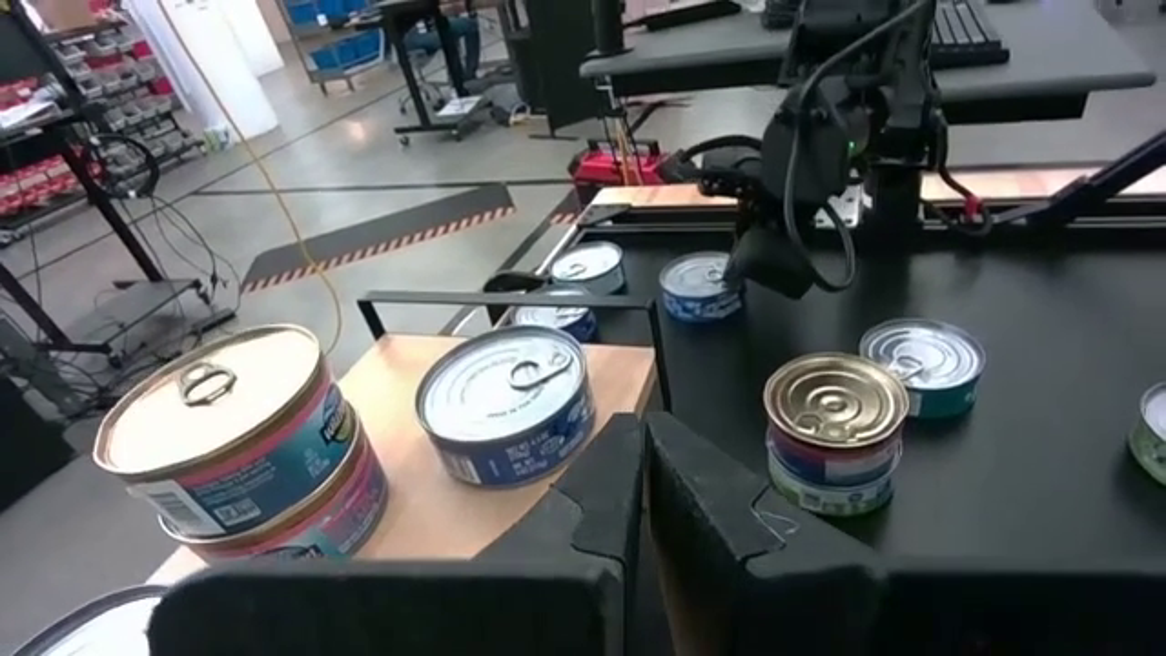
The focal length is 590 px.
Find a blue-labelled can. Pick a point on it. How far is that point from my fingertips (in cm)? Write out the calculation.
Where the fingertips would meet: at (642, 436), depth ≈ 11.0 cm
Blue-labelled can: at (501, 405), depth ≈ 27.4 cm
Ahead = object depth - fingertip depth = 27.4 - 11.0 = 16.4 cm
Right of the fingertips ≈ -5.0 cm
Down from the fingertips ≈ 1.4 cm
Straight-line distance = √(ahead² + right² + down²) = √(16.4² + (-5.0)² + 1.4²) = 17.2 cm
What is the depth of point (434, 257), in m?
2.80
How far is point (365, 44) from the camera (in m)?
5.71
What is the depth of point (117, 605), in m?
0.22
